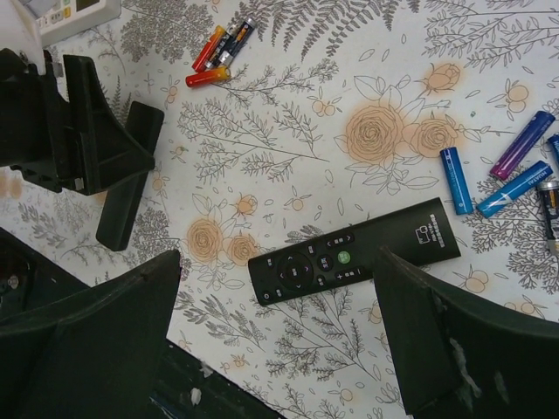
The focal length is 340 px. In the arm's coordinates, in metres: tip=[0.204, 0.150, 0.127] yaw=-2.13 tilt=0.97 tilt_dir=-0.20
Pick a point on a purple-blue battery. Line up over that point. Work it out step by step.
Purple-blue battery: at (449, 154)
Where the gripper would land: (344, 242)
Gap right in the image ≈ 0.067 m
Gap up in the image ≈ 0.057 m
Image right, in the arm's axes = (cos(yaw), sin(yaw)) = (cos(-2.13), sin(-2.13)) = (-0.531, -0.848)
Image up, in the arm's axes = (-sin(yaw), cos(yaw)) = (0.848, -0.531)
Move = gap right × image right + gap up × image up = 0.067 × (-0.531, -0.848) + 0.057 × (0.848, -0.531) = (0.013, -0.087) m
New position = tip + move = (0.204, 0.150) + (0.013, -0.087) = (0.217, 0.063) m
Distance to move = √(0.013² + (-0.087)²) = 0.088 m
Already lined up (within 0.02 m)? 0.088 ≥ 0.02, so no
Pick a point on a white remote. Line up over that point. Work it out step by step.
White remote: at (71, 17)
Where the gripper would land: (344, 242)
Gap right in the image ≈ -0.295 m
Gap up in the image ≈ 0.230 m
Image right, in the arm's axes = (cos(yaw), sin(yaw)) = (cos(-2.13), sin(-2.13)) = (-0.531, -0.848)
Image up, in the arm's axes = (-sin(yaw), cos(yaw)) = (0.848, -0.531)
Move = gap right × image right + gap up × image up = -0.295 × (-0.531, -0.848) + 0.230 × (0.848, -0.531) = (0.352, 0.128) m
New position = tip + move = (0.204, 0.150) + (0.352, 0.128) = (0.556, 0.278) m
Distance to move = √(0.352² + 0.128²) = 0.375 m
Already lined up (within 0.02 m)? 0.375 ≥ 0.02, so no
